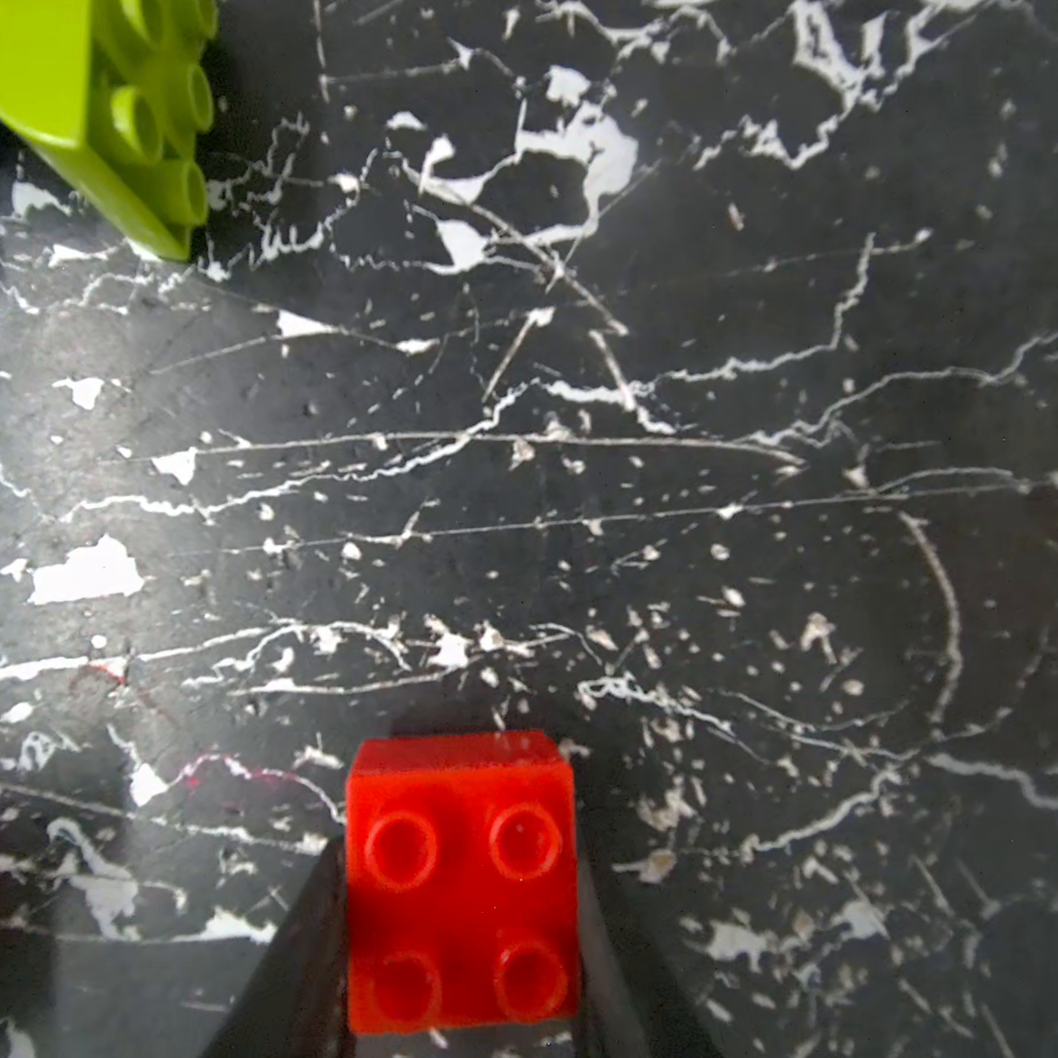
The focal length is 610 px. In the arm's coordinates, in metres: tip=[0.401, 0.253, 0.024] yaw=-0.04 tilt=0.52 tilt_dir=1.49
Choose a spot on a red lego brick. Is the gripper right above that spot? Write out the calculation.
Red lego brick: pixel (463, 880)
Going straight down, the gripper lands at: (472, 871)
Offset right in the picture ≈ -0.002 m
Offset up in the picture ≈ 0.005 m
Picture right, in the arm's axes = (cos(yaw), sin(yaw)) = (cos(-0.04), sin(-0.04)) = (0.999, -0.040)
Picture up, in the arm's axes = (-sin(yaw), cos(yaw)) = (0.040, 0.999)
Move = offset right * picture right + offset up * picture up = -0.002 * (0.999, -0.040) + 0.005 * (0.040, 0.999) = (-0.002, 0.005) m
Goal = tip + move = (0.401, 0.253) + (-0.002, 0.005) = (0.399, 0.258) m
Length of the move = sqrt((-0.002)^2 + 0.005^2) = 0.005 m
Lined up (within 0.02 m)? 0.005 < 0.02, so yes
